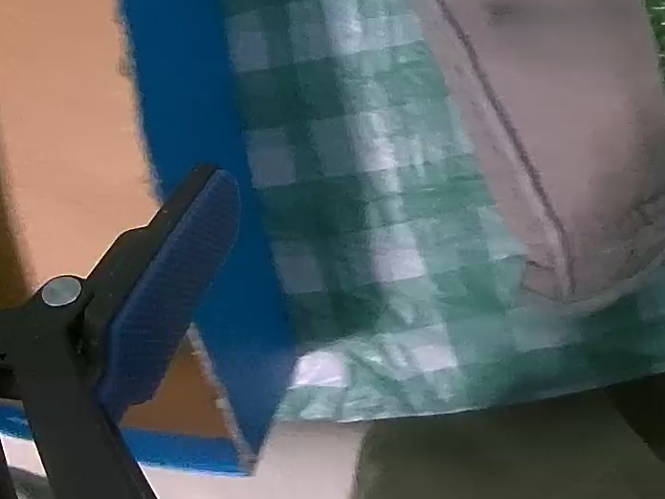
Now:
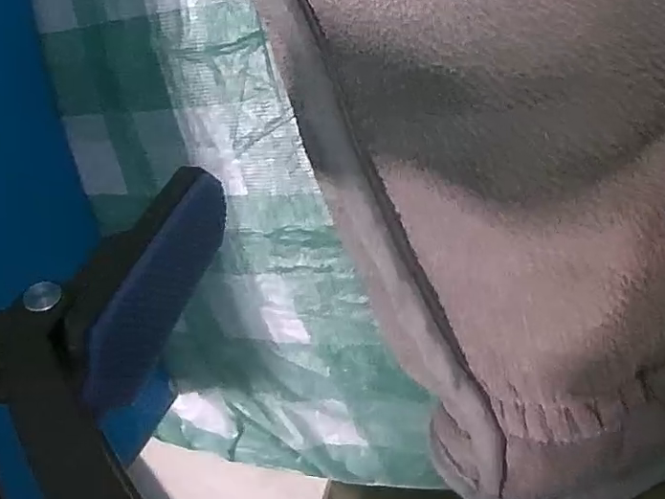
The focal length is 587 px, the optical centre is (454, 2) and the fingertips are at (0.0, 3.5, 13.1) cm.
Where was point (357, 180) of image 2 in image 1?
[493, 114]
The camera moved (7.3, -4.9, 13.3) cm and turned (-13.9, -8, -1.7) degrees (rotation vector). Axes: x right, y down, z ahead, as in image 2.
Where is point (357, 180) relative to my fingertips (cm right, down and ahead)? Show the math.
Same point in image 1: (493, 114)
Lens distortion: small
Without the rotation = (493, 114) rotated by (13.9, 8, 1.7) degrees = (574, -27)
Parallax in x = 574 - 357 = 217 px
Pixels from centre = 574 - 454 = 120 px
Depth = (focal length * move right - pixels from centre * move ahead) / parallax = (587 * 7.3 - 120 * 13.3) / 217 = (4285.1 - 1596) / 217 = 2689.1 / 217 = 12.4 cm
Right of the camera = (x - centre x) * depth / focal length = (357 - 454) * 12.4 / 587 = -2.0 cm
Down from the camera = (y - centre y) * depth / focal length = (180 - 2) * 12.4 / 587 = 3.8 cm
Offset = (right, down, depth) - fingertips = (-2.0, 3.8, 12.4) - (0.0, 3.5, 13.1) = (-2.0, 0.3, -0.7) cm
Between the fingers? maybe
